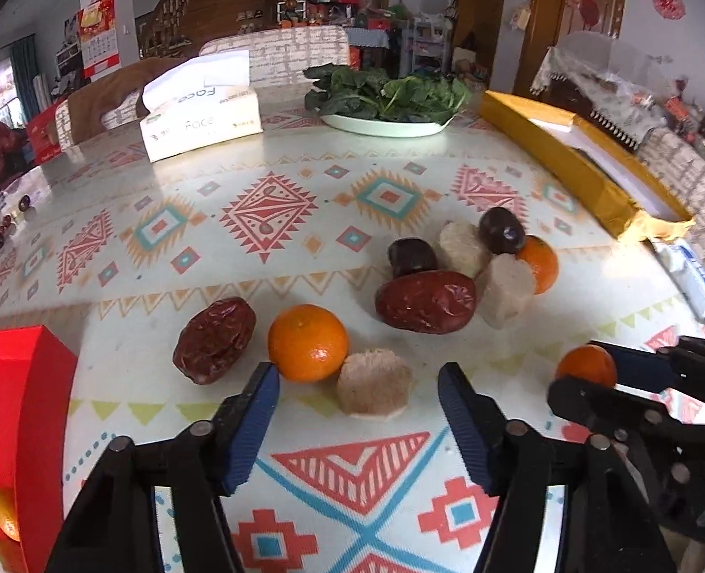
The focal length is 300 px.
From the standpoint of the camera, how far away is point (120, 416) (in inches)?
4.33

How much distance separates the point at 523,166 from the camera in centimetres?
28.3

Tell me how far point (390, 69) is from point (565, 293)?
416.0 centimetres

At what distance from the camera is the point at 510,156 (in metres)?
0.297

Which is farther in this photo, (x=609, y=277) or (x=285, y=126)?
(x=285, y=126)

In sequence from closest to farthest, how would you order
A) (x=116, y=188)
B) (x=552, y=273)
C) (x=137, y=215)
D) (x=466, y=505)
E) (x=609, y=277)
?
(x=466, y=505)
(x=552, y=273)
(x=609, y=277)
(x=137, y=215)
(x=116, y=188)

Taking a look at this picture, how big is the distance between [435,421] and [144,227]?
246 millimetres

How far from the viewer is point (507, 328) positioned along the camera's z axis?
0.150 meters

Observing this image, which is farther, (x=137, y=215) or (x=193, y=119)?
(x=193, y=119)

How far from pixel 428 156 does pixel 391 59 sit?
13.098ft

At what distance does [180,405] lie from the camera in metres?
0.119

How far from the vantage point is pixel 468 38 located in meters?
2.485

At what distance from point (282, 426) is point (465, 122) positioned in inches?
16.61

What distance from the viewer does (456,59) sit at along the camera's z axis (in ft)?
8.861

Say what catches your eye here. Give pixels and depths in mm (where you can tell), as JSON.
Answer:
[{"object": "big red date", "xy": [427, 303], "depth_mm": 128}, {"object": "pale cut chunk", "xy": [375, 382], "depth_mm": 113}, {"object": "orange", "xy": [540, 264], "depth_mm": 145}, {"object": "red box", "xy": [11, 429]}, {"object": "tissue box", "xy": [201, 116], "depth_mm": 260}, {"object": "yellow box", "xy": [577, 165], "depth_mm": 234}]

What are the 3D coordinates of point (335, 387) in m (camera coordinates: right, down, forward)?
(-0.008, 0.045, 0.130)

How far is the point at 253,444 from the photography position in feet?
0.276

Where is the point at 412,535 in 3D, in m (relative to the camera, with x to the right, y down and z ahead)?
(0.023, 0.097, 0.087)
